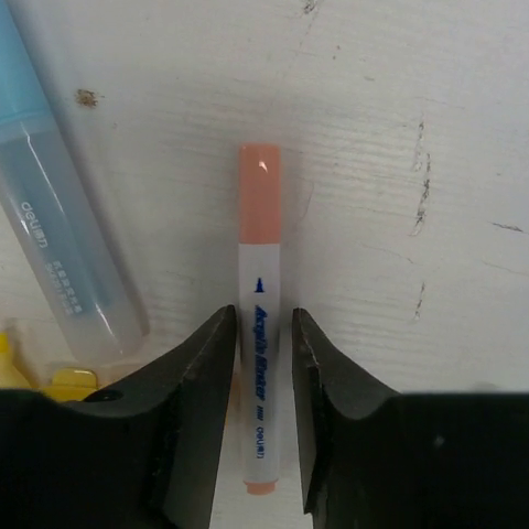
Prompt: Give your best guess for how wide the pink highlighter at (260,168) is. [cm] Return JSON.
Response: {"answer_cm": 1.2}

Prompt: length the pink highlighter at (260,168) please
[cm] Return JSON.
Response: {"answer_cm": 12.1}

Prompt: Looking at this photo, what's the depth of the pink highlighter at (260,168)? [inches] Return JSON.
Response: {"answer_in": 5.1}

